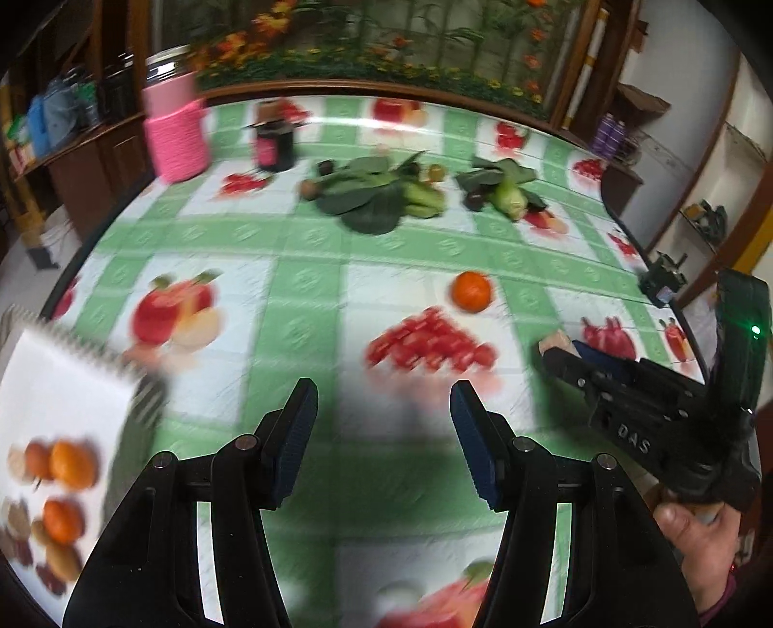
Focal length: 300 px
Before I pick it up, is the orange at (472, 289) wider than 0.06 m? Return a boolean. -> false
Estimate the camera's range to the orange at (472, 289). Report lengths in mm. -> approximately 211 mm
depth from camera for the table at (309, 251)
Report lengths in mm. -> approximately 244 mm
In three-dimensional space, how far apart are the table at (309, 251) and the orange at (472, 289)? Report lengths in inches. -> approximately 5.4 in
